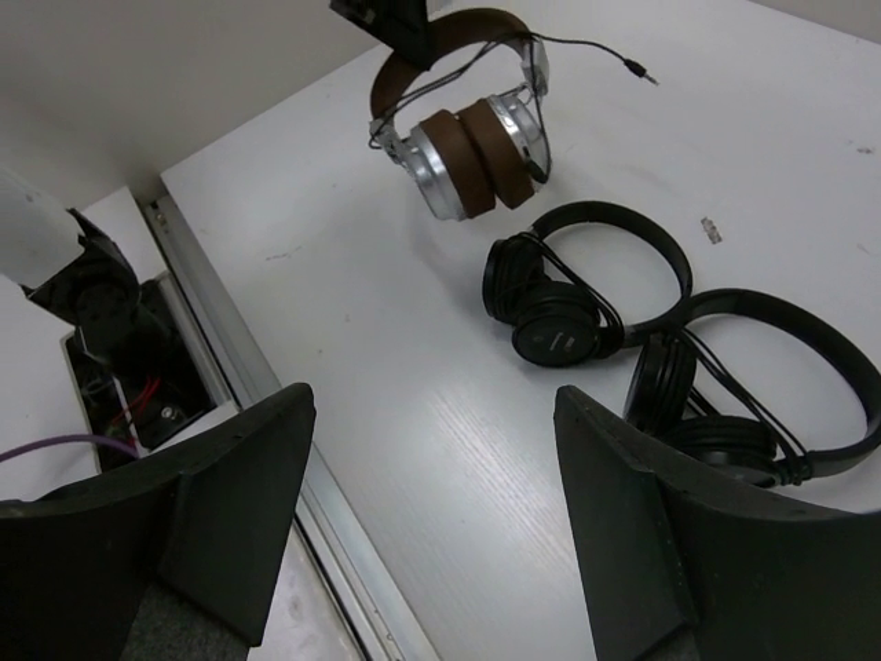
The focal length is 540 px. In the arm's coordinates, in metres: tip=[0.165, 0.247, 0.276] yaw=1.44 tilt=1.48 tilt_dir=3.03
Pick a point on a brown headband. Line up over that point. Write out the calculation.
Brown headband: pixel (463, 28)
Going straight down, the gripper lands at: (530, 575)
Error right in the image ≈ -0.011 m
Error up in the image ≈ 0.397 m
Image right, in the arm's axes = (cos(yaw), sin(yaw)) = (cos(1.44), sin(1.44)) = (0.130, 0.991)
Image up, in the arm's axes = (-sin(yaw), cos(yaw)) = (-0.991, 0.130)
Move = error right · image right + error up · image up = -0.011 · (0.130, 0.991) + 0.397 · (-0.991, 0.130) = (-0.395, 0.041) m
New position = tip + move = (0.165, 0.247) + (-0.395, 0.041) = (-0.230, 0.288) m
Distance to move = √((-0.395)² + 0.041²) = 0.397 m
Lined up before the move (within 0.02 m)? 0.397 ≥ 0.02, so no
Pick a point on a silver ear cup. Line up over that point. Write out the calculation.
Silver ear cup: pixel (525, 130)
Going straight down, the gripper lands at: (530, 575)
Error right in the image ≈ 0.032 m
Error up in the image ≈ 0.250 m
Image right, in the arm's axes = (cos(yaw), sin(yaw)) = (cos(1.44), sin(1.44)) = (0.130, 0.991)
Image up, in the arm's axes = (-sin(yaw), cos(yaw)) = (-0.991, 0.130)
Move = error right · image right + error up · image up = 0.032 · (0.130, 0.991) + 0.250 · (-0.991, 0.130) = (-0.244, 0.064) m
New position = tip + move = (0.165, 0.247) + (-0.244, 0.064) = (-0.079, 0.311) m
Distance to move = √((-0.244)² + 0.064²) = 0.252 m
Lined up before the move (within 0.02 m)? 0.252 ≥ 0.02, so no
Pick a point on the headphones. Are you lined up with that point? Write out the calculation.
Headphones: pixel (565, 324)
Going straight down, the gripper lands at: (530, 575)
Error right in the image ≈ 0.042 m
Error up in the image ≈ 0.157 m
Image right, in the arm's axes = (cos(yaw), sin(yaw)) = (cos(1.44), sin(1.44)) = (0.130, 0.991)
Image up, in the arm's axes = (-sin(yaw), cos(yaw)) = (-0.991, 0.130)
Move = error right · image right + error up · image up = 0.042 · (0.130, 0.991) + 0.157 · (-0.991, 0.130) = (-0.150, 0.062) m
New position = tip + move = (0.165, 0.247) + (-0.150, 0.062) = (0.015, 0.309) m
Distance to move = √((-0.150)² + 0.062²) = 0.162 m
Lined up (within 0.02 m)? 0.162 ≥ 0.02, so no
